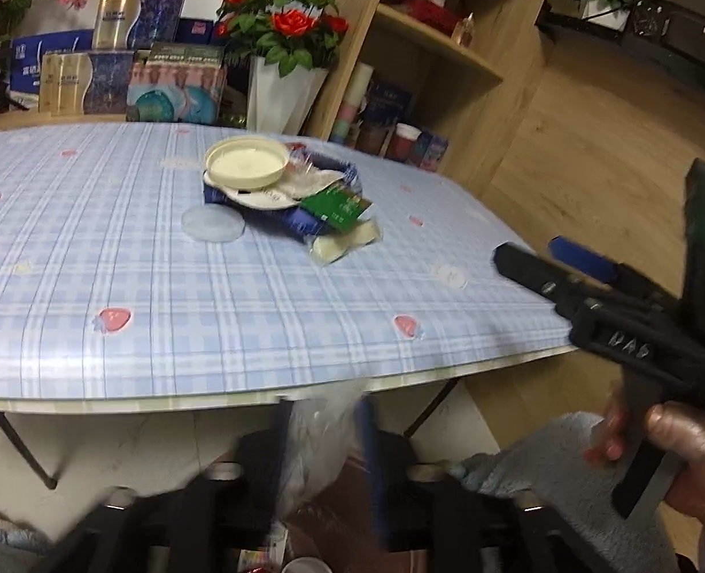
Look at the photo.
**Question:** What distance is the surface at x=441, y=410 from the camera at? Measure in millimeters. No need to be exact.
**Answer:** 936

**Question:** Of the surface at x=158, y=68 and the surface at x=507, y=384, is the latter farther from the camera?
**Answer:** Yep.

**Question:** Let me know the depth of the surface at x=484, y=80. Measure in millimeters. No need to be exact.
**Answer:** 835

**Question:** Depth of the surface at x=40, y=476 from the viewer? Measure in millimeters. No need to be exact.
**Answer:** 364

